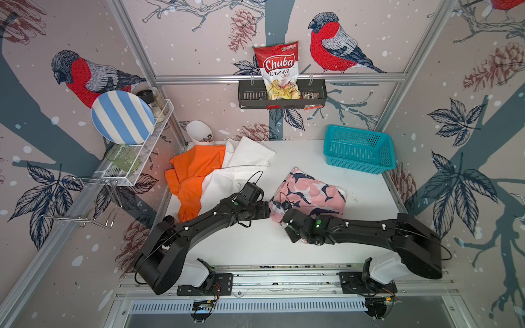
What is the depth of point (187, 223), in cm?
49.5
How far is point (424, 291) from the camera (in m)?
0.73
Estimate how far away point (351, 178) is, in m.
1.07
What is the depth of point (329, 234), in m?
0.57
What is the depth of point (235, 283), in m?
0.77
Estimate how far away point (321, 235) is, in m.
0.58
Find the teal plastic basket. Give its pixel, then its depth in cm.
(367, 151), 117.9 cm
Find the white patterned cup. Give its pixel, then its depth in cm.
(200, 134), 112.3 cm
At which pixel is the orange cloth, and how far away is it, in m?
(188, 170), 1.075 m
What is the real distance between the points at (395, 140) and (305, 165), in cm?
50.8
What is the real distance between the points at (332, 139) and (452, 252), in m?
0.73
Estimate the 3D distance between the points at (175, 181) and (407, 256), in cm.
100.3
